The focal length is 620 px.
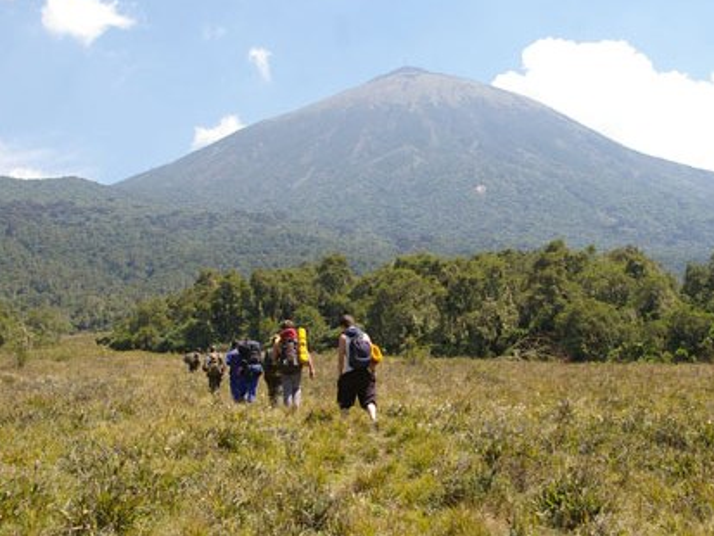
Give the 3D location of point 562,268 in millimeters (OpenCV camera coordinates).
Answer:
(21645, 116, 64794)

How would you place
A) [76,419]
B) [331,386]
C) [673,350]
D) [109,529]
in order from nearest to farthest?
1. [109,529]
2. [76,419]
3. [331,386]
4. [673,350]

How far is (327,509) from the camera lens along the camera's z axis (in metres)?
5.36

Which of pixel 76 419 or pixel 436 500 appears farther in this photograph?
pixel 76 419

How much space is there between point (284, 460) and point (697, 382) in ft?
47.2

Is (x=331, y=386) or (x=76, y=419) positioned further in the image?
(x=331, y=386)

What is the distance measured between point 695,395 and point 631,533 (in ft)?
35.0

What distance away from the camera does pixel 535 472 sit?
22.1 feet

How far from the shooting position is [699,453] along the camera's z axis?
7.60 m

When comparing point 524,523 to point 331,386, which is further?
point 331,386

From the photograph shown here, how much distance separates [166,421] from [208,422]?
629mm

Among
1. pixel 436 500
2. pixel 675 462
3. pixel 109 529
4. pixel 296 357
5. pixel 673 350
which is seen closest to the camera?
pixel 109 529

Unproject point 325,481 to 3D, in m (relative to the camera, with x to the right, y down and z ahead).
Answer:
(-0.33, 2.29, 6.61)

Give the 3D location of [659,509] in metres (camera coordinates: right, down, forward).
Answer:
(2.85, 2.27, 5.77)

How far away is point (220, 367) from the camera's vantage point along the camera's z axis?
16239 millimetres

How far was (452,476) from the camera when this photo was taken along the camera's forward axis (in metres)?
6.45

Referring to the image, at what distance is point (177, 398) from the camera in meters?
12.6

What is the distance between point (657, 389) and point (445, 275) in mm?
59669

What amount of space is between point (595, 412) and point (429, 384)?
294 inches

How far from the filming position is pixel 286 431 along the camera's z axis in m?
8.53

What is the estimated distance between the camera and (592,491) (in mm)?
5830

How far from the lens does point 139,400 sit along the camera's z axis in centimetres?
1193

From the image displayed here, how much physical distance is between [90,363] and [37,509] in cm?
3342
